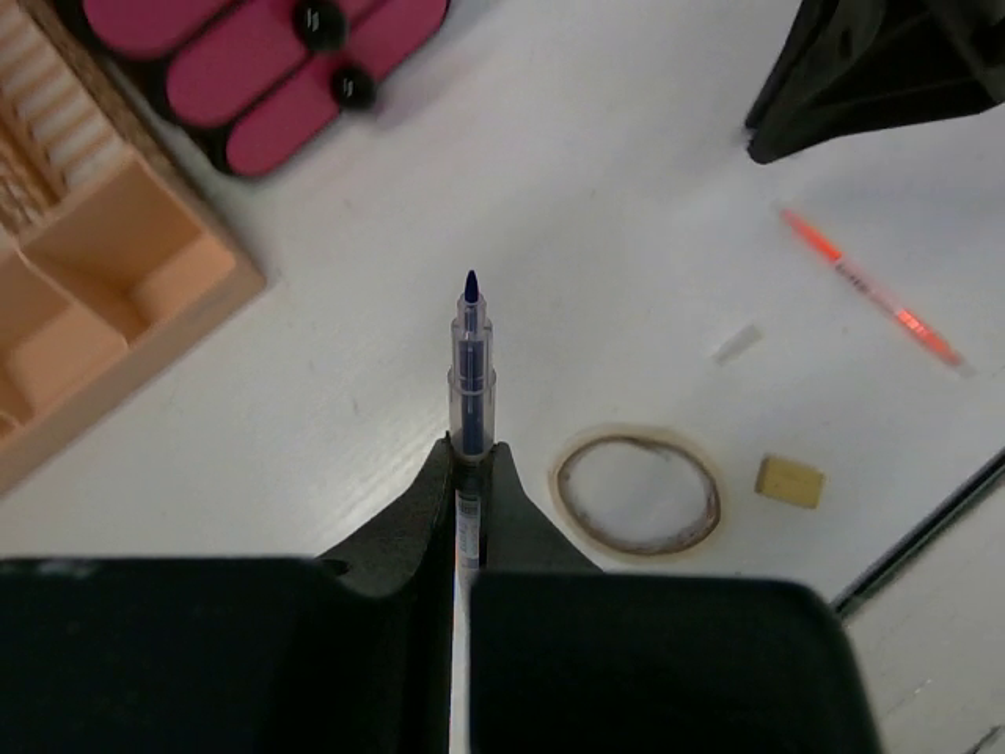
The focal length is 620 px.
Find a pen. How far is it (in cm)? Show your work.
Position in the image: (818, 242)
Edges: (781, 211), (960, 365)
Span in pixels = √((960 − 781)² + (365 − 211)²) = 236 px
Physical span ≈ 14.3 cm
Depth = focal length × physical span ÷ span in pixels = 620 × 14.3 ÷ 236 = 37.6 cm
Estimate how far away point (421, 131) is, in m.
0.420
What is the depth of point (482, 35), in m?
0.428
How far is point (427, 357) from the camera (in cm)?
39.4
